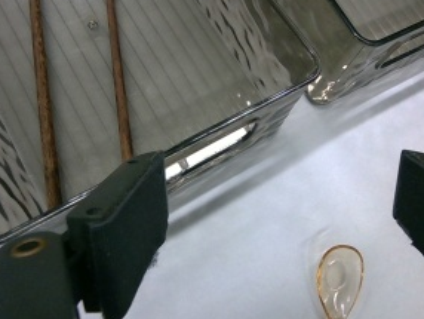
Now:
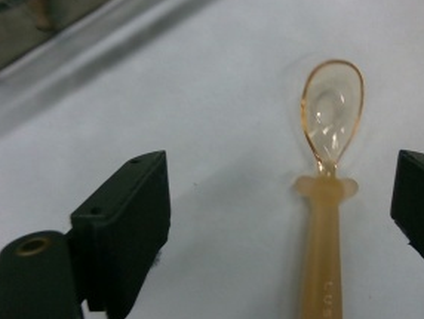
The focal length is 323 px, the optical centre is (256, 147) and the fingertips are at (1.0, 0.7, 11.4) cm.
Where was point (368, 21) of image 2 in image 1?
[364, 209]
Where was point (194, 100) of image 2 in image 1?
[235, 264]
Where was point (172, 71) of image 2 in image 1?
[220, 240]
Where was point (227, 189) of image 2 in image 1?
out of view
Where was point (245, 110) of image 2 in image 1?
[273, 275]
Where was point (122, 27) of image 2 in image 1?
[186, 204]
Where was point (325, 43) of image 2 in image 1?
[333, 222]
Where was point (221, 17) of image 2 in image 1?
[259, 199]
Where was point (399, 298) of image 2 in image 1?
out of view
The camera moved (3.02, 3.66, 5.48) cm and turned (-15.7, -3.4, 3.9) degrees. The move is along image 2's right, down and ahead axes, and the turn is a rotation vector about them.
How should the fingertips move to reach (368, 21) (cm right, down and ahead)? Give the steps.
In image 1: (364, 209)
Lens distortion: small
Without the rotation = (364, 209) rotated by (15.7, 3.4, -3.9) degrees = (385, 112)
Parallax in y = 112 - 21 = 91 px
Pixels from centre = 112 - 147 = -35 px
Depth = (focal length * move down - pixels from centre * move ahead) / parallax = (323 * 3.66 - (-35) * 5.48) / 91 = (1182.18 - (-191.8)) / 91 = 1373.98 / 91 = 15.1 cm
Right of the camera = (x - centre x) * depth / focal length = (368 - 256) * 15.1 / 323 = 5.2 cm
Down from the camera = (y - centre y) * depth / focal length = (21 - 147) * 15.1 / 323 = -5.9 cm
Offset = (right, down, depth) - fingertips = (5.2, -5.9, 15.1) - (1.0, 0.7, 11.4) = (4.2, -6.6, 3.7) cm
Is that point where the fingertips would close? no
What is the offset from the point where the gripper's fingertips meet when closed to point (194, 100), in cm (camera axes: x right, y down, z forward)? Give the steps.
In image 1: (235, 264)
Lens distortion: small
Without the rotation = (235, 264) rotated by (15.7, 3.4, -3.9) degrees = (260, 171)
Parallax in y = 171 - 100 = 71 px
Pixels from centre = 171 - 147 = 24 px
Depth = (focal length * move down - pixels from centre * move ahead) / parallax = (323 * 3.66 - 24 * 5.48) / 71 = (1182.18 - 131.52) / 71 = 1050.66 / 71 = 14.8 cm
Right of the camera = (x - centre x) * depth / focal length = (194 - 256) * 14.8 / 323 = -2.8 cm
Down from the camera = (y - centre y) * depth / focal length = (100 - 147) * 14.8 / 323 = -2.2 cm
Offset = (right, down, depth) - fingertips = (-2.8, -2.2, 14.8) - (1.0, 0.7, 11.4) = (-3.8, -2.9, 3.4) cm
Is that point where the fingertips would close? no
